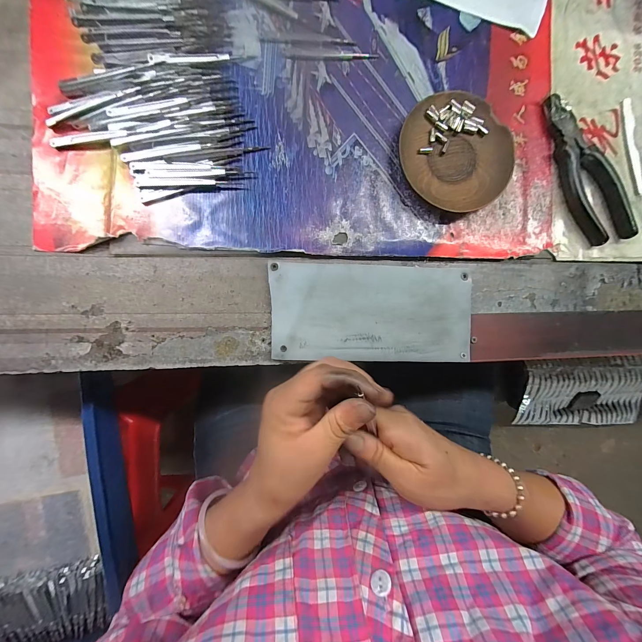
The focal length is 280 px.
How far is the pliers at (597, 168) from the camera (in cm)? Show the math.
Edges: (552, 93), (604, 244)
True size parallel to the image plane: about 16.9 cm
Size in the image = sqrt((604 - 552)^2 + (244 - 93)^2) = 160 px
Depth = focal length * true size / size in the image = 280 * 16.9 / 160 = 29.6 cm
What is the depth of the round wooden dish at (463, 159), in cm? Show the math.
Edges: (456, 91), (456, 213)
True size parallel to the image plane: about 12.2 cm
Size in the image = 213 - 91 = 122 px
Depth = focal length * true size / size in the image = 280 * 12.2 / 122 = 28.0 cm
